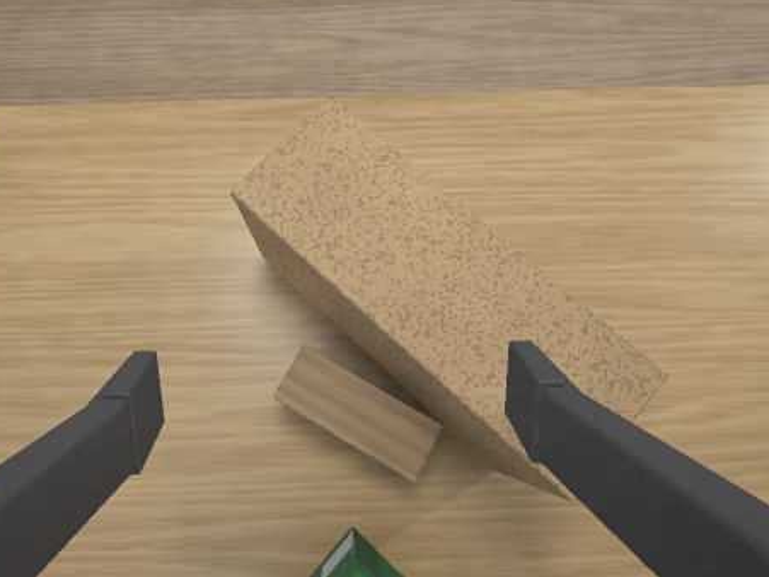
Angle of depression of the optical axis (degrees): 78
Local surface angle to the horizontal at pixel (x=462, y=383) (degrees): 0
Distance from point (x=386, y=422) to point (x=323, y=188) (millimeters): 109
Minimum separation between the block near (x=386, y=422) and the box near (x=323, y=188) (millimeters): 4
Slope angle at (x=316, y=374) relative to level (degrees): 0
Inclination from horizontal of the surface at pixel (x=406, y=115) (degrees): 0
